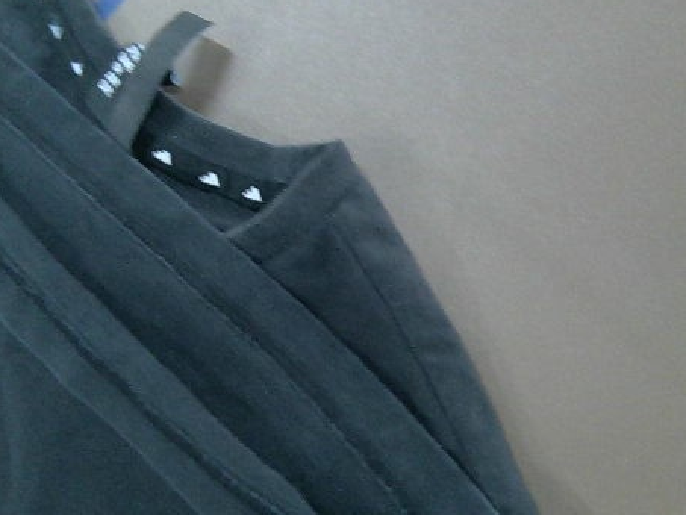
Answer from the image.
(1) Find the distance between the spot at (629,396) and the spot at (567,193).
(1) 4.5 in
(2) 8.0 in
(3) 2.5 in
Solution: 3
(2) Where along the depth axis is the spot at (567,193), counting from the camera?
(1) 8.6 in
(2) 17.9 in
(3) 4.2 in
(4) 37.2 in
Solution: 1
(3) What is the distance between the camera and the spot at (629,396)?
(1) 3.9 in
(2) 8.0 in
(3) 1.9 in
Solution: 2
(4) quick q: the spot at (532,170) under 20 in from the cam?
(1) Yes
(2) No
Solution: 1
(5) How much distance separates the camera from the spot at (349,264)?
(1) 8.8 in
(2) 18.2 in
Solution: 1
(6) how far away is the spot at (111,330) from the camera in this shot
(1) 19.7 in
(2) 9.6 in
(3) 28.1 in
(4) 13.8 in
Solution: 2
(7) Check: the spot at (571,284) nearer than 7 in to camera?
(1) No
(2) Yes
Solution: 1
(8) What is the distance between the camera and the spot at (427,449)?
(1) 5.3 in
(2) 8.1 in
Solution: 2
